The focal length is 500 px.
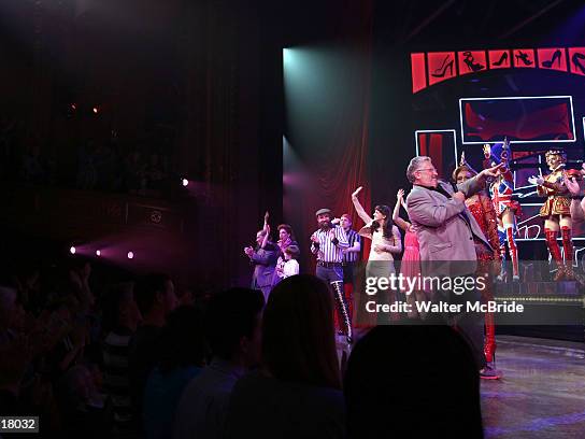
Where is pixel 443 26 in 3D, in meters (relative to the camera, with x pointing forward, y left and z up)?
(12.79, -3.84, 4.90)

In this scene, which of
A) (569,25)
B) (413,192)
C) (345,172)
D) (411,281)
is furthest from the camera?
(569,25)

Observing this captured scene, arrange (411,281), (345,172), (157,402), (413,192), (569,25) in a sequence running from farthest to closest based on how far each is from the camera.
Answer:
(569,25) > (345,172) > (411,281) > (413,192) > (157,402)

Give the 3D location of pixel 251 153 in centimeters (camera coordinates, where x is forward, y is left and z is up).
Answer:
(1028, 85, 135)

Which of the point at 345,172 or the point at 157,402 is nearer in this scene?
the point at 157,402

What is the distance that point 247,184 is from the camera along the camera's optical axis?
399 inches

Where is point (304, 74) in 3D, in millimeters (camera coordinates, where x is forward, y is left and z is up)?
(11218, -275, 3221)

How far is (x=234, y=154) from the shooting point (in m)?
10.3

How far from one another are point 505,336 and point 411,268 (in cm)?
210

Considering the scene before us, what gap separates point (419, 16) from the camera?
41.3 feet

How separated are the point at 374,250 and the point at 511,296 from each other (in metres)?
2.43

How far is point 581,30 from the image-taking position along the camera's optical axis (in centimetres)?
1203

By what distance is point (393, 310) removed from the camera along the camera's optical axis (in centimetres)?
803

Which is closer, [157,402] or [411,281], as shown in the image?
[157,402]

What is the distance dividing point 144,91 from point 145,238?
415 cm

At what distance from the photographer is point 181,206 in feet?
36.9

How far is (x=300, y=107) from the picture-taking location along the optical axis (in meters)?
11.2

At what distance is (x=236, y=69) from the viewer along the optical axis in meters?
10.5

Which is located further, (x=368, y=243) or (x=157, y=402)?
(x=368, y=243)

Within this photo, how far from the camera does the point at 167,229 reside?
36.3 feet

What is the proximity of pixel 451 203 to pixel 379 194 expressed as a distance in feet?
24.3

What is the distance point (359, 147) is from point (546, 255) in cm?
534

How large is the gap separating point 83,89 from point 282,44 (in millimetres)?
5105
